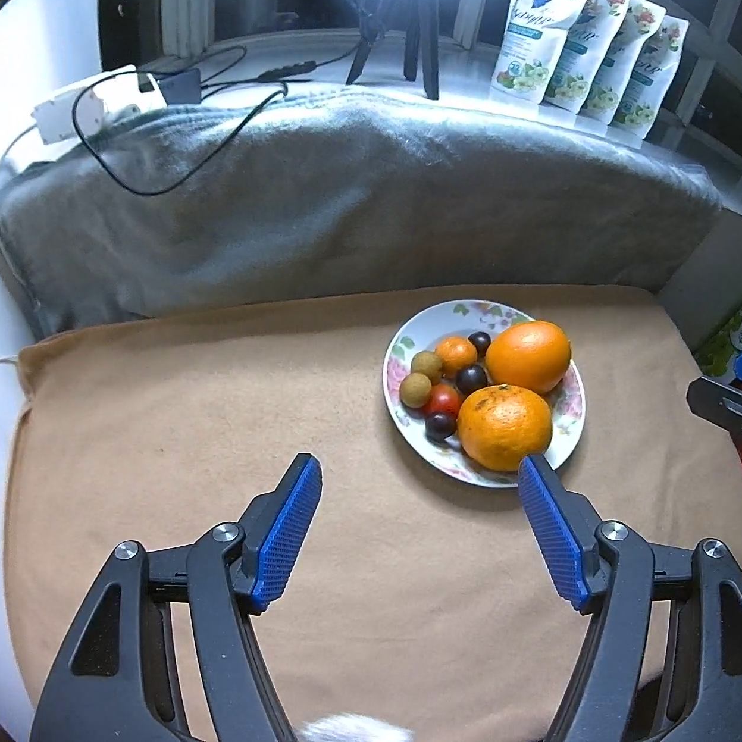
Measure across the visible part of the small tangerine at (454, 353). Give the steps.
Actual size ≈ 3.3 cm
Edges: (441, 363), (471, 343)
Size in pixels = √((471 - 441)² + (363 - 343)²) = 36 px
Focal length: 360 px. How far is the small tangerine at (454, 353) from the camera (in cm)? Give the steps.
Distance from the camera = focal length · actual size / size in pixels = 360 · 3.3 / 36 = 33.0 cm
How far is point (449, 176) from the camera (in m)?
0.26
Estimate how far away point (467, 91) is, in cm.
33.6
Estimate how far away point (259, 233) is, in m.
0.26
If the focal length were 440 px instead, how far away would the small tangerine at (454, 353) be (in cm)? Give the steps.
Distance from the camera = focal length · actual size / size in pixels = 440 · 3.3 / 36 = 40.3 cm
